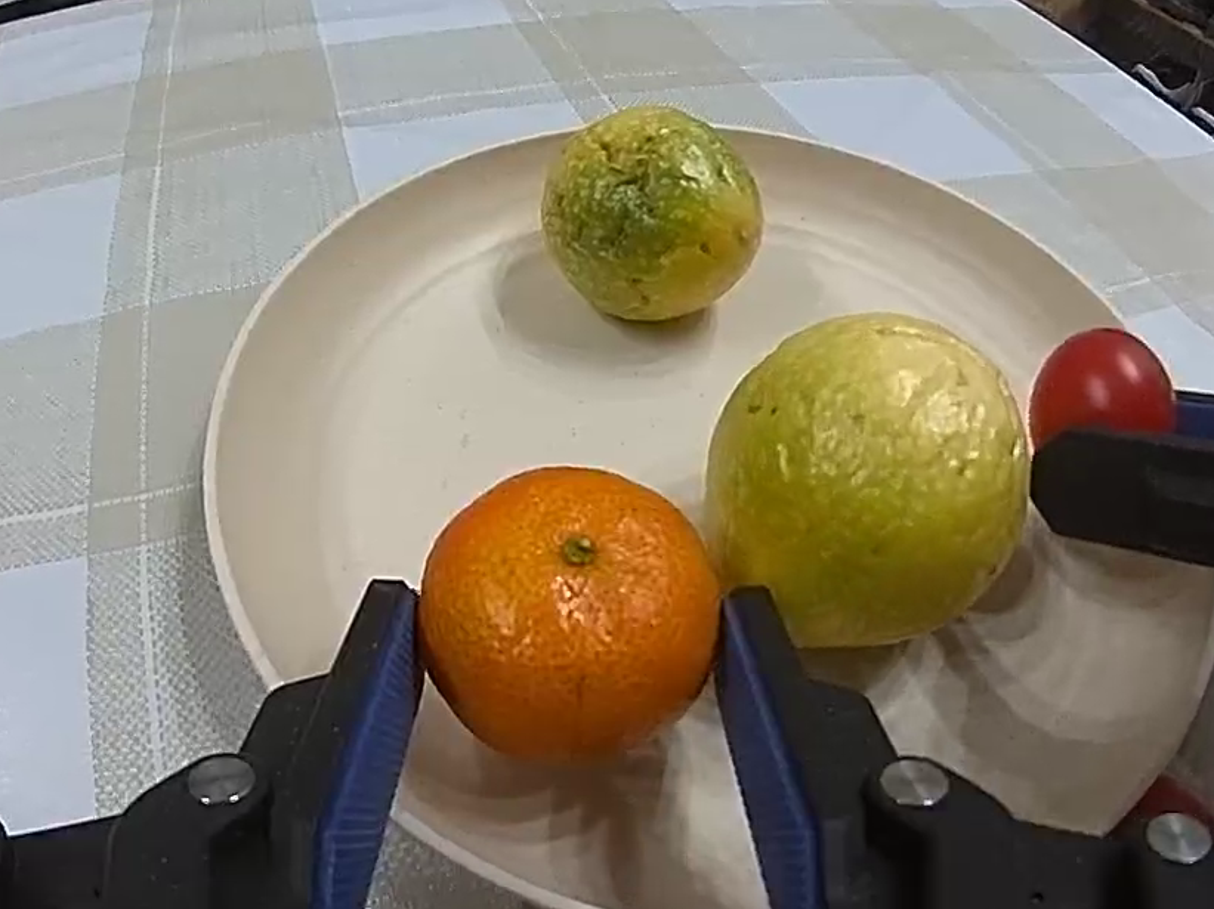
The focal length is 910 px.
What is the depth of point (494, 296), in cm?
25.4
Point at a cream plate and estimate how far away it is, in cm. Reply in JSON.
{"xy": [423, 361], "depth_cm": 23.5}
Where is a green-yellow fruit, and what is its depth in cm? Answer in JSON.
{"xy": [867, 461], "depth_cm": 14.0}
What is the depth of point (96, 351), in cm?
23.9
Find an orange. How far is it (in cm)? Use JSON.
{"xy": [571, 602], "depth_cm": 11.0}
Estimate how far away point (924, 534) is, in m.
0.137
